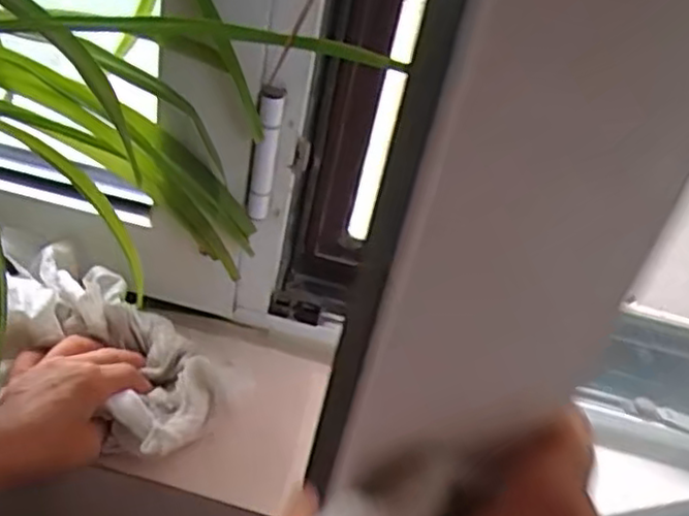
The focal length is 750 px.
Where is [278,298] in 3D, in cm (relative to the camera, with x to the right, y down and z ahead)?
(-5.2, 3.2, 58.9)

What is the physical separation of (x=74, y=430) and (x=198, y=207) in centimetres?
16.3

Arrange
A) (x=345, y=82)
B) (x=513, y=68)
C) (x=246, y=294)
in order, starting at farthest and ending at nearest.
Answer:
(x=246, y=294) → (x=345, y=82) → (x=513, y=68)

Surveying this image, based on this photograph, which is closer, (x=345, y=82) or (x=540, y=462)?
(x=540, y=462)

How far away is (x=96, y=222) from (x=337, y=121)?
0.649ft

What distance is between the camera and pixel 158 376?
51.9cm

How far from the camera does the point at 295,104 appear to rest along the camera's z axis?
484 mm

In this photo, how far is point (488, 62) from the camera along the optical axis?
13.2 cm

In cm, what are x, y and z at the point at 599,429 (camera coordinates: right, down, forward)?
(19.0, 12.9, 57.8)

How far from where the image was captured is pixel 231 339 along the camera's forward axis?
59.8 cm

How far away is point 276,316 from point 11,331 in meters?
0.197

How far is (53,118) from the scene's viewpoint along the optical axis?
0.463m

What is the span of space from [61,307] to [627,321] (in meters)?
0.431

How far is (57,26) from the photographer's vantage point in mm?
358

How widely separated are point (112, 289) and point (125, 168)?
9.4 cm

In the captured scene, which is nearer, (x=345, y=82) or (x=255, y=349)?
(x=345, y=82)

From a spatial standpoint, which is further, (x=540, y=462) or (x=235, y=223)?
(x=235, y=223)

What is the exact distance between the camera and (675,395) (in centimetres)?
64.0

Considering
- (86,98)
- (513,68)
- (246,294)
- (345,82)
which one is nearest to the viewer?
(513,68)

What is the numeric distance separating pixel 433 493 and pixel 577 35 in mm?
121

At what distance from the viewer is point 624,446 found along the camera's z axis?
0.582m

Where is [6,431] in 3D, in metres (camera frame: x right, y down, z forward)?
(-0.189, 0.097, 0.406)

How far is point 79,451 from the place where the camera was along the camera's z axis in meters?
0.433
